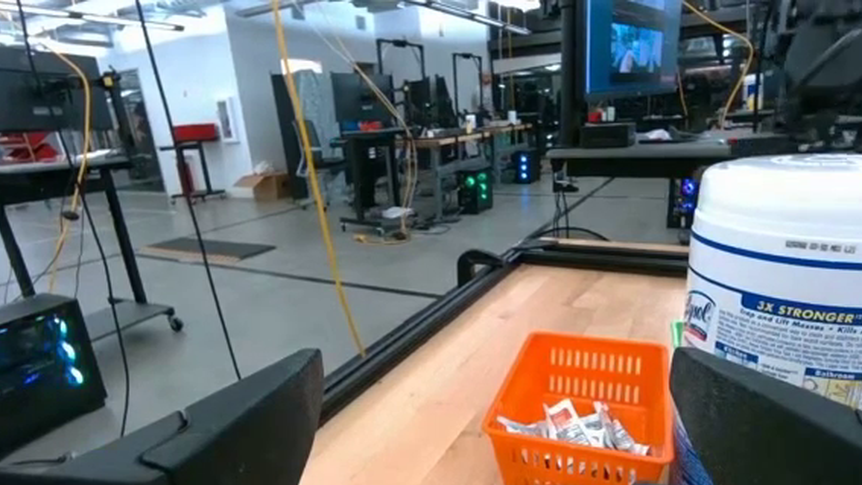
Compute the distance between the fingertips and the tub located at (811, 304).
Answer: 0.141m
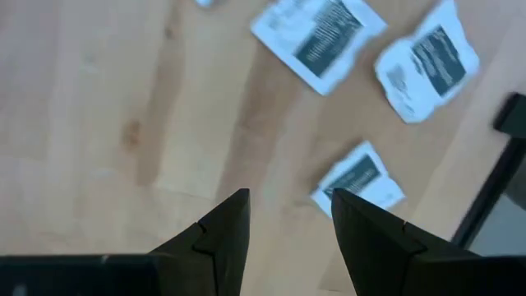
Compute the distance between the fingertips and the packets located at (358, 176).
Answer: 0.080m
